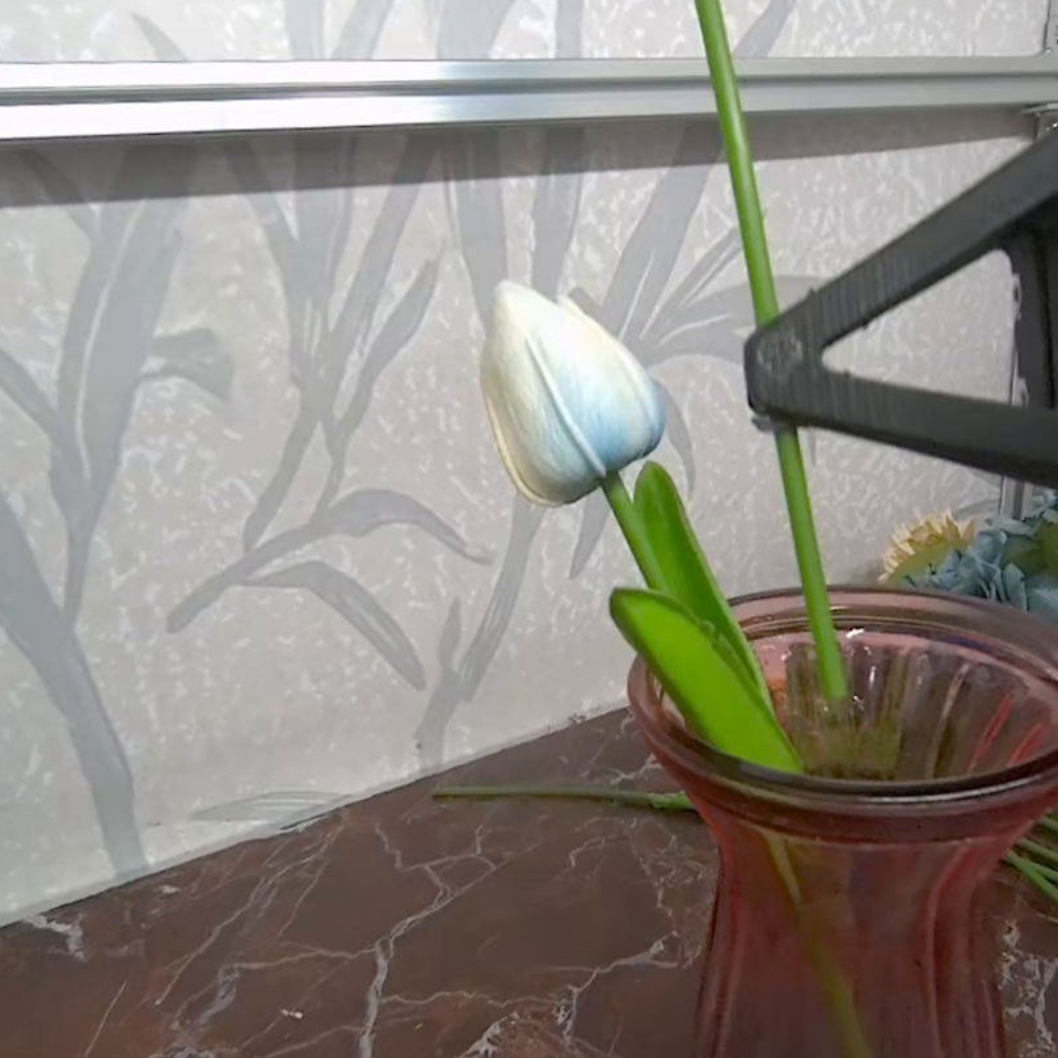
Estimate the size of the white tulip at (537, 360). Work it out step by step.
Actual span ≈ 4.2 cm
Endpoints: (494, 295), (612, 473)
Span in the image = √((612 - 494)² + (473 - 295)²) = 214 px
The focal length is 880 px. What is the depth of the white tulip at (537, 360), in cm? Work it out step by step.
Depth = focal length · actual span / span in the image = 880 · 4.2 / 214 = 17.3 cm
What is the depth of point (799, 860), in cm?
17.2
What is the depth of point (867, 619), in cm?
23.0
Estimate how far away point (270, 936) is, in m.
0.468
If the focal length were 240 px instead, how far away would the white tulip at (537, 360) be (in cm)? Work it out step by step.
Depth = focal length · actual span / span in the image = 240 · 4.2 / 214 = 4.7 cm
